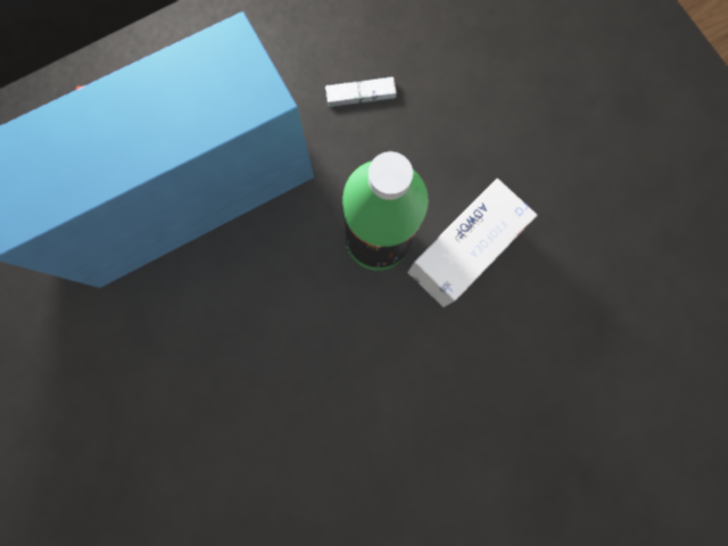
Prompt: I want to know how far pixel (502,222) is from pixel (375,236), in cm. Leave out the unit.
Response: 14.9

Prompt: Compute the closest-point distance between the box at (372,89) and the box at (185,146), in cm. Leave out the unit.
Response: 5.3

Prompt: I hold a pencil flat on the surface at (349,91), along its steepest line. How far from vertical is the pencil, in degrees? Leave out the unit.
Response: 90

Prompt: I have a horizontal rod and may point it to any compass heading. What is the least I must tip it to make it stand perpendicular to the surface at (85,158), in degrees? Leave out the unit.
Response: 90

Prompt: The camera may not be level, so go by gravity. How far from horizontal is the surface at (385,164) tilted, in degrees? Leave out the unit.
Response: 0

